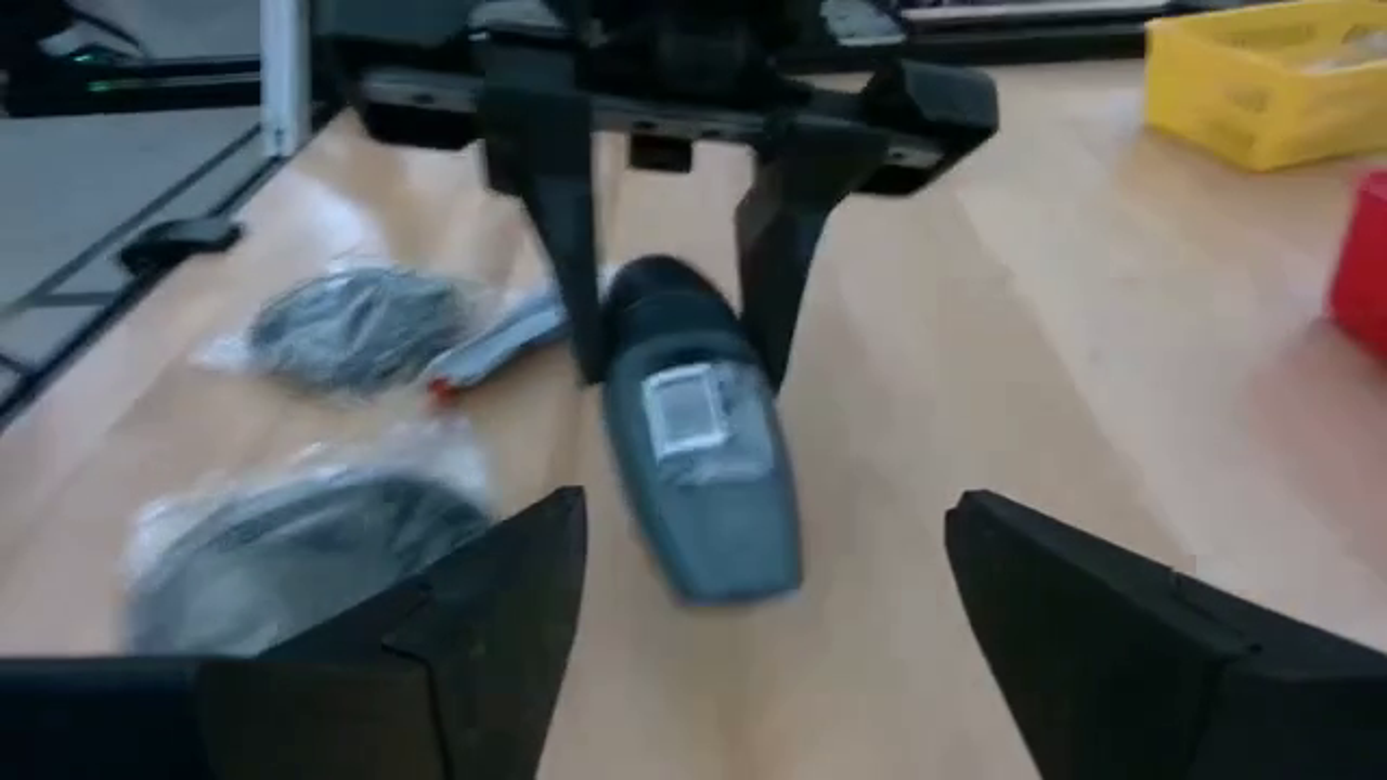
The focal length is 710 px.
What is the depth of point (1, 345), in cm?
31.5
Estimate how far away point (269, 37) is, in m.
0.474
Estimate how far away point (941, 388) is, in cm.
26.6
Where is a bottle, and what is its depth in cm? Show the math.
Position in the image: (694, 453)
Opposite edges: (616, 457), (774, 406)
Size in pixels = √((774 - 616)² + (457 - 406)²) = 166 px
True size ≈ 3.8 cm
Depth = focal length · true size / size in pixels = 710 · 3.8 / 166 = 16.3 cm
